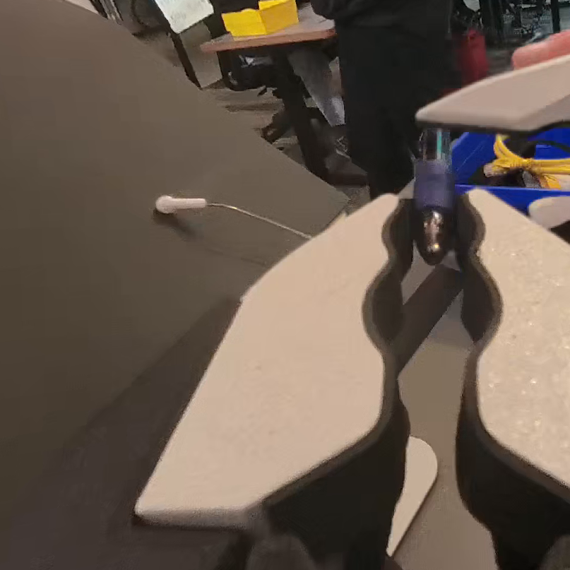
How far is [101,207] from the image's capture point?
13.41 inches

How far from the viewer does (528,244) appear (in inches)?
3.87

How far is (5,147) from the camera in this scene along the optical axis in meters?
0.35

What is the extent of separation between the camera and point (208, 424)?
0.08 meters

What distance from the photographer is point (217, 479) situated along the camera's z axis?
7.2cm
